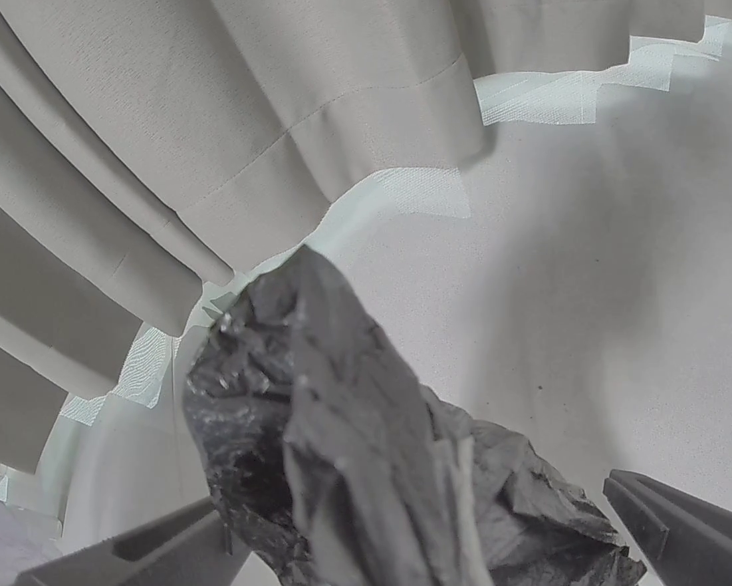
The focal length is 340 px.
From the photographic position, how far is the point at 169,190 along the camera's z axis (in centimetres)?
25.1

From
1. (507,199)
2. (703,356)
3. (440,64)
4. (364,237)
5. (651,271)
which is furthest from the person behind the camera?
(364,237)

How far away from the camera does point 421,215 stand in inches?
12.40

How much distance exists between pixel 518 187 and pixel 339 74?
0.590 ft

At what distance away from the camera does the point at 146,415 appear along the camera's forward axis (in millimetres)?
329

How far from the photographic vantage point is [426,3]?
0.642 feet

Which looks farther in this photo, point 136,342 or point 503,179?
point 136,342

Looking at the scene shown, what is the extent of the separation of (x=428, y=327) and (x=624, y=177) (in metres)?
0.218

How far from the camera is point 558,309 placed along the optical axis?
8.06 inches

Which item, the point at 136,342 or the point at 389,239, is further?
the point at 136,342

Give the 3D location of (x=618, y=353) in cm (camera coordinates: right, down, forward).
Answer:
(15.0, 3.6, 17.0)

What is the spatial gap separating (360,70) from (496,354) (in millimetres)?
231

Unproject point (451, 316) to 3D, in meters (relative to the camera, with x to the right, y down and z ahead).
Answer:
(0.060, 0.016, 0.241)

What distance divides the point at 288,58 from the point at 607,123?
1.031ft

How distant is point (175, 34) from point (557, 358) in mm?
317

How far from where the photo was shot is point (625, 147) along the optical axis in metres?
0.258

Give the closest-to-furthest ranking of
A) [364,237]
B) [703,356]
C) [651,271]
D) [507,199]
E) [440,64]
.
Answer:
1. [703,356]
2. [651,271]
3. [440,64]
4. [507,199]
5. [364,237]

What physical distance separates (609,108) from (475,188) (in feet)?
0.649

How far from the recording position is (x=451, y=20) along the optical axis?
0.684 feet

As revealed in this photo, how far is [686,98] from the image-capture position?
26.2 cm

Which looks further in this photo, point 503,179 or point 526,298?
point 503,179

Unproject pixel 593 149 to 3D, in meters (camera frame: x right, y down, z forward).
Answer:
(0.213, -0.144, 0.274)

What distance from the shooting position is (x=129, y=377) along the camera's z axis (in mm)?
355
